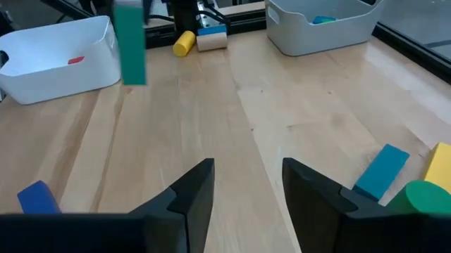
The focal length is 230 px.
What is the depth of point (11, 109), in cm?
39.5
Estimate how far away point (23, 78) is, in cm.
35.9
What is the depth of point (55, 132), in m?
0.340
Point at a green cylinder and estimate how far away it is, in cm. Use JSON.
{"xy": [421, 197], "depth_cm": 16.1}
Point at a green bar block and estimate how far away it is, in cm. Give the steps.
Location: (129, 15)
Edge pixels: (118, 44), (145, 42)
Size in pixels = √((145 − 118)² + (44 − 42)²) = 27 px
True size ≈ 2.4 cm
Depth = focal length × true size ÷ size in pixels = 230 × 2.4 ÷ 27 = 20.4 cm
